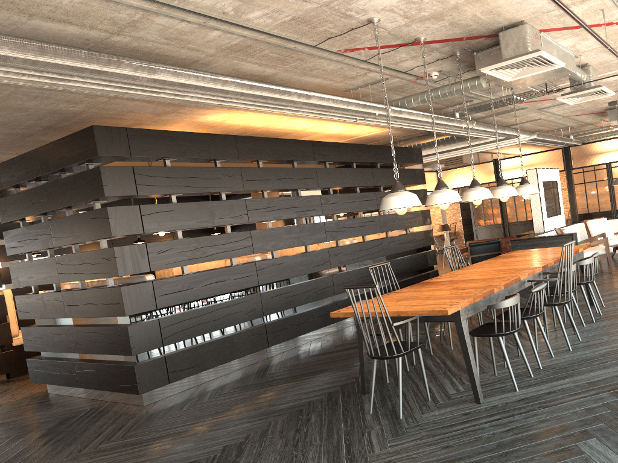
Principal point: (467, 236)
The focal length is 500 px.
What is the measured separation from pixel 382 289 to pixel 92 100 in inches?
138

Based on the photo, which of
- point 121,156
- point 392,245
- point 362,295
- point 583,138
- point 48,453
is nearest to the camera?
point 48,453

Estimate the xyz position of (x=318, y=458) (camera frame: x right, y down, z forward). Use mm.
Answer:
(-972, 1448, 3271)

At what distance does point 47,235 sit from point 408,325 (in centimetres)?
443

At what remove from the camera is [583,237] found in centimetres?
1201

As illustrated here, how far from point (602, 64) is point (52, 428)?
279 inches

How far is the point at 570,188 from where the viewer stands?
504 inches

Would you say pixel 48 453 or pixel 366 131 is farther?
pixel 366 131

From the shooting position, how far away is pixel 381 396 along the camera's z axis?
4.28m

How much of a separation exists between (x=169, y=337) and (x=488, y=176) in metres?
9.85

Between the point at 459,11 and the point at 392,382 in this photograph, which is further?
the point at 392,382

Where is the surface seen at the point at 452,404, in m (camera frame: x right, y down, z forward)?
(-0.11, 1.30, 3.88)

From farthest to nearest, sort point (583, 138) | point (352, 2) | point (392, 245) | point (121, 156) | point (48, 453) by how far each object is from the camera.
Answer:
point (583, 138), point (392, 245), point (121, 156), point (48, 453), point (352, 2)

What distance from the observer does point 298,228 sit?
6.72m

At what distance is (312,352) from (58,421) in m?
2.46

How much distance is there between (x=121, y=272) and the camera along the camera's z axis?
4810mm

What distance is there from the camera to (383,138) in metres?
9.89

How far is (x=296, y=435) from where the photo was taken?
146 inches

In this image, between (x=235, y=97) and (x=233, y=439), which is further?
(x=235, y=97)

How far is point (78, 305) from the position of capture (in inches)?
206

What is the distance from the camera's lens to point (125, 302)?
4816 mm

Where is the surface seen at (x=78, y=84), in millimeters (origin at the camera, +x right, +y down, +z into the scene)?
(-2748, -1074, 3532)

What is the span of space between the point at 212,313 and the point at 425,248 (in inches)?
171
